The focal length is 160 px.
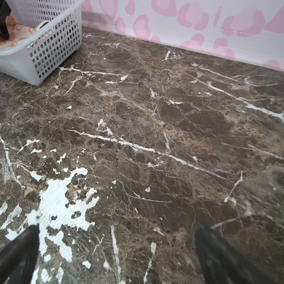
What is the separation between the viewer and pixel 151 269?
19.3 centimetres

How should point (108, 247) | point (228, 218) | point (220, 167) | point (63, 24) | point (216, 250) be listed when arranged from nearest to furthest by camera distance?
point (216, 250) < point (108, 247) < point (228, 218) < point (220, 167) < point (63, 24)

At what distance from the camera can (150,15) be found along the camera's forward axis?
1.449ft

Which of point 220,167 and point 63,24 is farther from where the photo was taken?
point 63,24

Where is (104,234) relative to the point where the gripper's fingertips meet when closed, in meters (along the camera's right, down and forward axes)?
(-0.035, 0.066, 0.115)

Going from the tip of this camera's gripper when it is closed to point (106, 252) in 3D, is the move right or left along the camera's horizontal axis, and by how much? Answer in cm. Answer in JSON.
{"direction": "left", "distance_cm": 2.9}

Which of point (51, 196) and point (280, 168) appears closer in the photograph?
point (51, 196)

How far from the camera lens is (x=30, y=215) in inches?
8.41

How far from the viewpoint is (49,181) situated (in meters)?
0.241

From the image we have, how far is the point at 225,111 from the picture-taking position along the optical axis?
0.320 m

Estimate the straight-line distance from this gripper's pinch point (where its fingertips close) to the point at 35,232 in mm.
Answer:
46

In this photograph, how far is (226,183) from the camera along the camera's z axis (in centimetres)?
25.1

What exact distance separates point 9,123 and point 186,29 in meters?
0.474

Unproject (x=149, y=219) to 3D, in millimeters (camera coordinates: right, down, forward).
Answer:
(8, 99, 220)

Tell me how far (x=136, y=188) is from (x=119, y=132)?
0.102 metres

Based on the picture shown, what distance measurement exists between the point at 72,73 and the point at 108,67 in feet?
0.311

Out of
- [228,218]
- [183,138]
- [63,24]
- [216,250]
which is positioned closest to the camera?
[216,250]

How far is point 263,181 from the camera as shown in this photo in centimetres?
25.4

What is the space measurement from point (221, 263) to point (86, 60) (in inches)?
18.15

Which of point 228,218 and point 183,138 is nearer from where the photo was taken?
point 228,218

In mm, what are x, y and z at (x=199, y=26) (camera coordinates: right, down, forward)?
(134, -262, 415)

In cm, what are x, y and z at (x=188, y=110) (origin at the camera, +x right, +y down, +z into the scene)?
(8.5, -5.6, 32.1)

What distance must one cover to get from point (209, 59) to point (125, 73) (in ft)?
0.648

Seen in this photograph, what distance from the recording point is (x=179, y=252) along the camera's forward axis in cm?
20.4

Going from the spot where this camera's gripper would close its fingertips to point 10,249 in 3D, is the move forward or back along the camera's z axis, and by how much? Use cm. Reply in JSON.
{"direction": "back", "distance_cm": 2.9}

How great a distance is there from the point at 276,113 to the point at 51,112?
1.398 feet

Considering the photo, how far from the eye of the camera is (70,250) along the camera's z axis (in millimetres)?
196
